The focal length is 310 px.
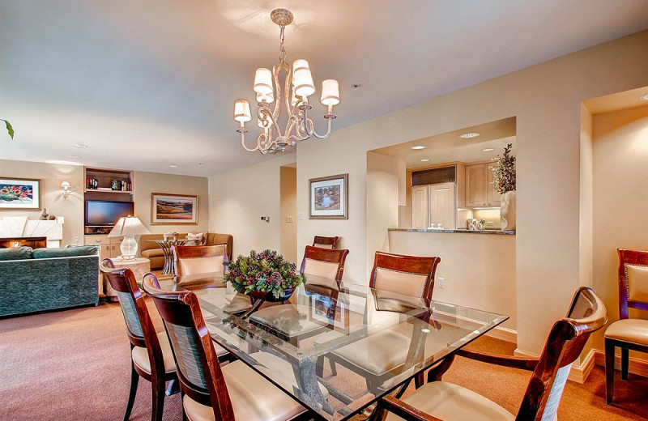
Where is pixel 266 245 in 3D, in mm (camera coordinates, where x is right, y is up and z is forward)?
(-1175, -725, 6312)

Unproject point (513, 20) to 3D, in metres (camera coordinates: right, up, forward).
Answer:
(1.15, 1.15, 1.86)

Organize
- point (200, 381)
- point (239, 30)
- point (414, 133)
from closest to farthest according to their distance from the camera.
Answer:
point (200, 381)
point (239, 30)
point (414, 133)

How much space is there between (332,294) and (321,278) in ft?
1.11

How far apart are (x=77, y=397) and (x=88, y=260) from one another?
101 inches

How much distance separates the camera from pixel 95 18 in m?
1.83

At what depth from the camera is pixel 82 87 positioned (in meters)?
2.76

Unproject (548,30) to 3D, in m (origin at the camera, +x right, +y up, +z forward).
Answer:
(1.44, 1.15, 1.97)

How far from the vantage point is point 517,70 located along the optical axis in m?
2.50

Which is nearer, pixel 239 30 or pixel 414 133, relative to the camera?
pixel 239 30

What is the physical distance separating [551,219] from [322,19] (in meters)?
2.19

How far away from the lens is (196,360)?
41.5 inches

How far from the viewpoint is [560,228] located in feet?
7.54

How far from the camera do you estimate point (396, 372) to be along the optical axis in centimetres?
121

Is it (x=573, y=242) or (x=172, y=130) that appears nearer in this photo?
(x=573, y=242)

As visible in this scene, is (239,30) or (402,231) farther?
(402,231)

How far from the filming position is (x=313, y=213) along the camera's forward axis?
4.52m

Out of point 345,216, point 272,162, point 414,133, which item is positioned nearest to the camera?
point 414,133

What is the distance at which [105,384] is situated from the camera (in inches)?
87.7

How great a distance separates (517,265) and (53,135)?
5.96m

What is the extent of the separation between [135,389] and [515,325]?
10.2 feet

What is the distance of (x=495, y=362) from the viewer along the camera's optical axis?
126 centimetres

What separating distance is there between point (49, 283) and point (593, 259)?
5851 millimetres
